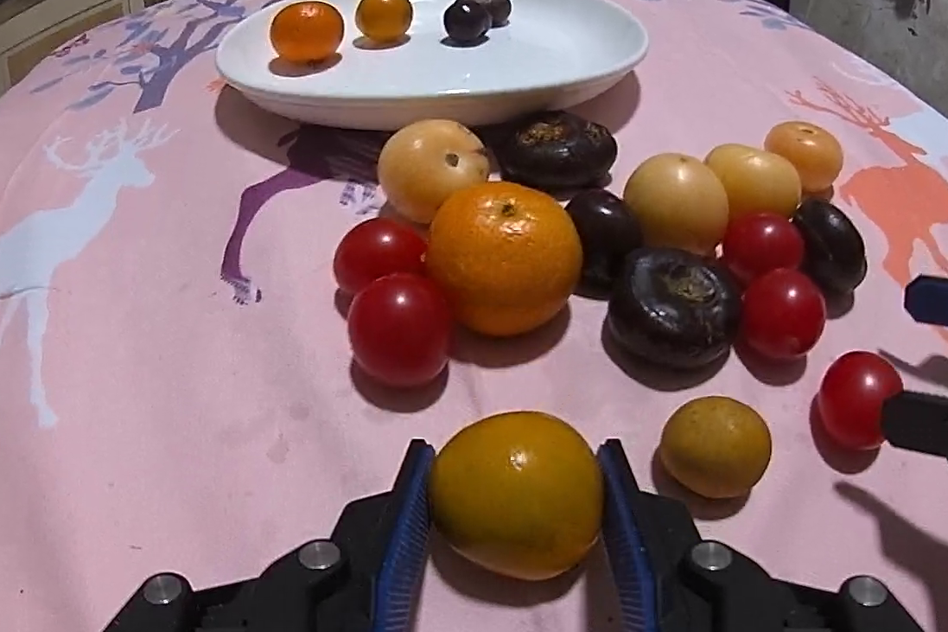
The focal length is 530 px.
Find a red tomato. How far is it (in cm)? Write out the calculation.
Position in the image: (398, 315)
Edges: (400, 272), (400, 386)
Apparent size = 386 − 272 = 114 px
Real size ≈ 3.0 cm
Depth = focal length × real size ÷ apparent size = 530 × 3.0 ÷ 114 = 13.9 cm
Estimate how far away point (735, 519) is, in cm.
12.7
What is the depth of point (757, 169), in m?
0.19
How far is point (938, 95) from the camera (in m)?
1.04
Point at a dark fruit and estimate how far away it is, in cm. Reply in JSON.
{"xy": [677, 307], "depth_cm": 15.0}
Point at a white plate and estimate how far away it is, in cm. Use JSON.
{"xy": [566, 41], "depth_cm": 32.2}
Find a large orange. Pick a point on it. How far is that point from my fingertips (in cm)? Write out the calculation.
Where the fingertips would meet: at (511, 464), depth ≈ 13.1 cm
Large orange: at (504, 252), depth ≈ 14.0 cm
Forward = object depth − fingertip depth = 14.0 − 13.1 = 0.9 cm
Right of the fingertips ≈ -0.2 cm
Down from the fingertips ≈ -5.4 cm
Straight-line distance = √(forward² + right² + down²) = √(0.9² + (-0.2)² + (-5.4)²) = 5.5 cm
